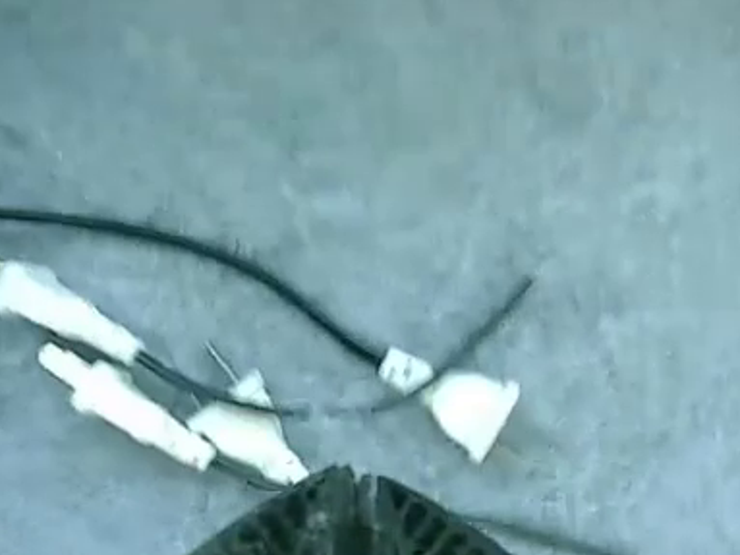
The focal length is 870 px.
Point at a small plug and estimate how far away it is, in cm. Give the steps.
Pixel: (22, 289)
Opposite edges: (39, 326), (57, 277)
Apparent size = √((57 − 39)² + (326 − 277)²) = 52 px
Actual size ≈ 1.5 cm
Depth = focal length × actual size ÷ apparent size = 870 × 1.5 ÷ 52 = 25.1 cm
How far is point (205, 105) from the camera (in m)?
0.25
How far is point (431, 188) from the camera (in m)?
0.25
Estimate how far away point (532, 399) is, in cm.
25.9
